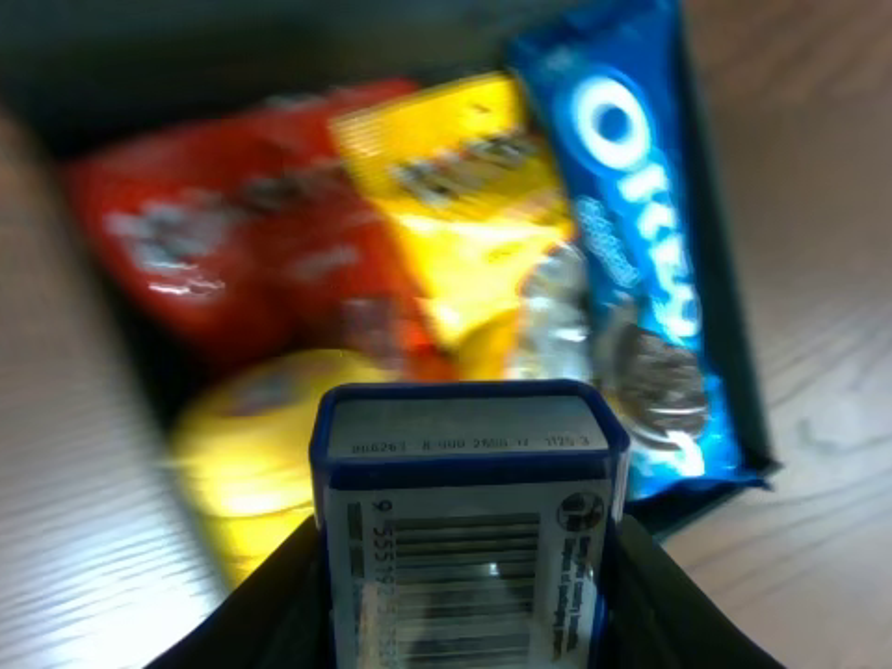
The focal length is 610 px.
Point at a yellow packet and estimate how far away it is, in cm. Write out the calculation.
Position in the image: (448, 164)
Edges: (416, 96), (520, 293)
Apparent span = √((520 − 416)² + (293 − 96)²) = 223 px
Real span ≈ 7.5 cm
Depth = focal length × real span ÷ apparent span = 610 × 7.5 ÷ 223 = 20.5 cm
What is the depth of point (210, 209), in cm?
17.2
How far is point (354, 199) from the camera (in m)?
0.190
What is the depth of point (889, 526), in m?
0.395
